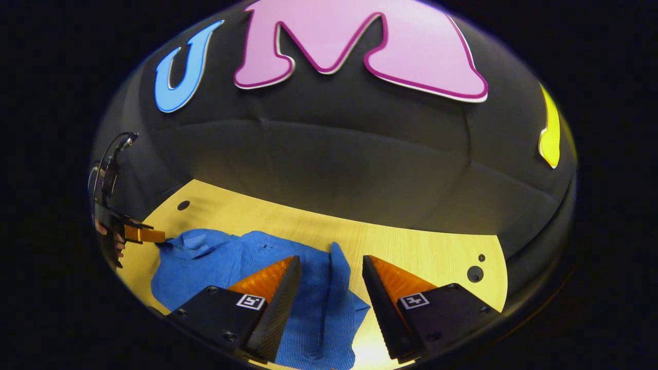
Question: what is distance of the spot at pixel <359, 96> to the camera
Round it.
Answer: about 17 cm

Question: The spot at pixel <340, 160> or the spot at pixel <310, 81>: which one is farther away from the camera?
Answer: the spot at pixel <340, 160>

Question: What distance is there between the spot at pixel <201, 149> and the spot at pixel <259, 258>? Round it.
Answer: about 34 cm

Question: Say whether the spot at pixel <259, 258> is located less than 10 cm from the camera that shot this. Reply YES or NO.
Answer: NO

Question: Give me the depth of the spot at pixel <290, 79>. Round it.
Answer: about 17 cm

